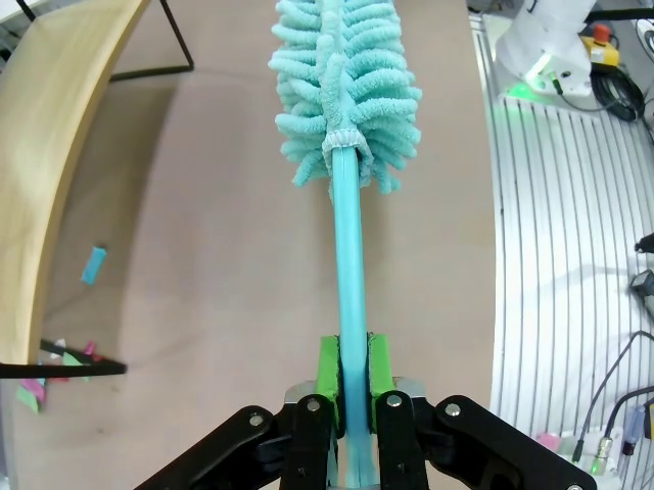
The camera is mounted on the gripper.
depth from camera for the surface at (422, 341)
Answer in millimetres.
361 millimetres
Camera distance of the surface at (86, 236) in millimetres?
395 millimetres
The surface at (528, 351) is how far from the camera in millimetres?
487 millimetres
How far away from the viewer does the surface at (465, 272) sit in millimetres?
378 millimetres
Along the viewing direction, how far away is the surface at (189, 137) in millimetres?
423 millimetres
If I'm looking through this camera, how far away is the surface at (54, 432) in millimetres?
332 millimetres
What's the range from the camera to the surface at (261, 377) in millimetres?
354 millimetres
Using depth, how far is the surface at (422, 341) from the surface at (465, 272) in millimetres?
87 millimetres
